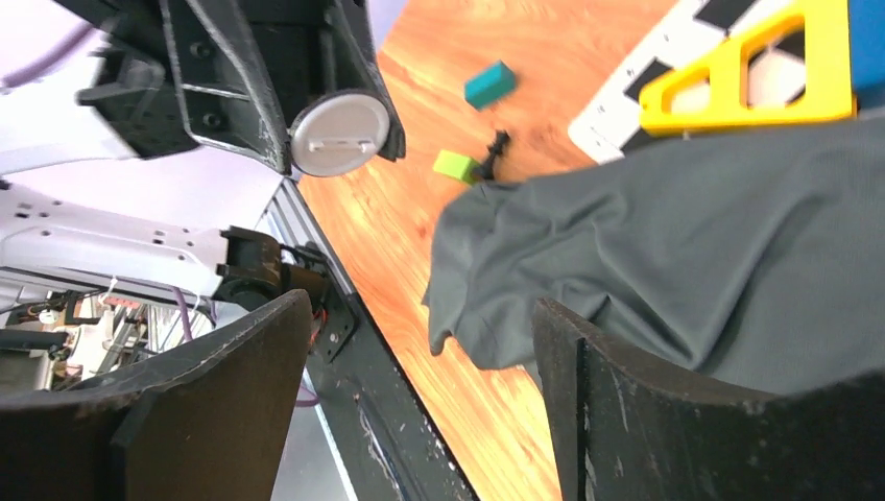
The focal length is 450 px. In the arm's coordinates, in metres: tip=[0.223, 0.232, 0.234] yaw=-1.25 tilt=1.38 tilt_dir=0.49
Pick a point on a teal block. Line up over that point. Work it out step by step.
Teal block: pixel (489, 86)
Where the gripper would land: (651, 378)
Error right in the image ≈ -0.095 m
Error up in the image ≈ 0.307 m
Image right, in the arm's axes = (cos(yaw), sin(yaw)) = (cos(-1.25), sin(-1.25)) = (0.315, -0.949)
Image up, in the arm's axes = (-sin(yaw), cos(yaw)) = (0.949, 0.315)
Move = error right × image right + error up × image up = -0.095 × (0.315, -0.949) + 0.307 × (0.949, 0.315) = (0.261, 0.187) m
Goal = tip + move = (0.223, 0.232) + (0.261, 0.187) = (0.484, 0.419) m
Length of the move = √(0.261² + 0.187²) = 0.321 m
Already lined up (within 0.02 m)? 0.321 ≥ 0.02, so no
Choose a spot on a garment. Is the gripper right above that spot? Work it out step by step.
Garment: pixel (704, 242)
Where the gripper would land: (651, 378)
Error right in the image ≈ 0.060 m
Error up in the image ≈ 0.066 m
Image right, in the arm's axes = (cos(yaw), sin(yaw)) = (cos(-1.25), sin(-1.25)) = (0.315, -0.949)
Image up, in the arm's axes = (-sin(yaw), cos(yaw)) = (0.949, 0.315)
Move = error right × image right + error up × image up = 0.060 × (0.315, -0.949) + 0.066 × (0.949, 0.315) = (0.082, -0.036) m
Goal = tip + move = (0.223, 0.232) + (0.082, -0.036) = (0.305, 0.196) m
Length of the move = √(0.082² + (-0.036)²) = 0.090 m
Lined up (within 0.02 m)? 0.090 ≥ 0.02, so no
